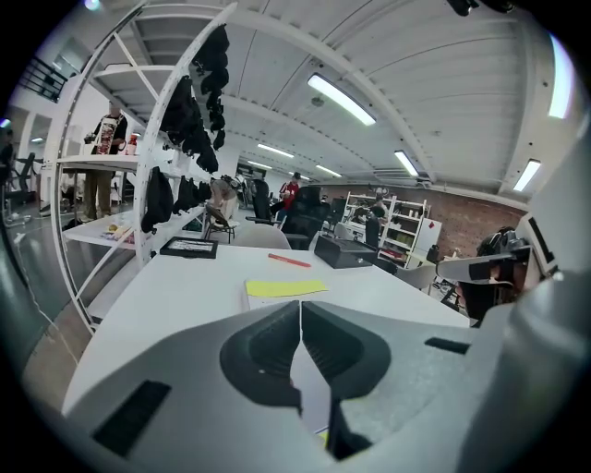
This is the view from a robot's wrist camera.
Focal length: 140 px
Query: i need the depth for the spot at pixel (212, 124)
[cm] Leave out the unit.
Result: 109
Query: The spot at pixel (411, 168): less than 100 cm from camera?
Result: No
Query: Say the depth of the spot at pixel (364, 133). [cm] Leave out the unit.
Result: 254
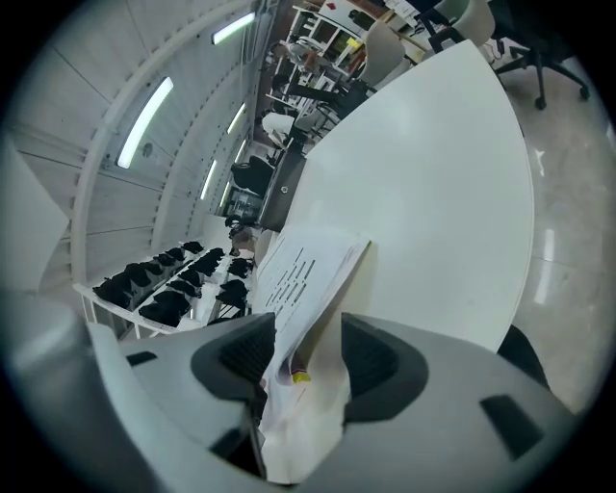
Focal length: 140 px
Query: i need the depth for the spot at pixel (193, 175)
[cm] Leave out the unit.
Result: 312
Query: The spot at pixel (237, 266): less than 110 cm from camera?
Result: No
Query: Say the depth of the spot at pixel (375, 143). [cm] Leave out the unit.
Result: 14
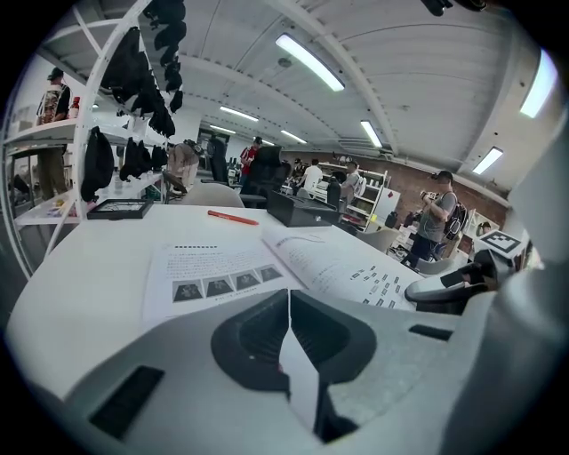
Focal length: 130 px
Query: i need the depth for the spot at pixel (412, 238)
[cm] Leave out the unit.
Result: 282
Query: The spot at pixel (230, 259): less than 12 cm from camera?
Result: No
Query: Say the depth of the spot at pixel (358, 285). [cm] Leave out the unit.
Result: 15
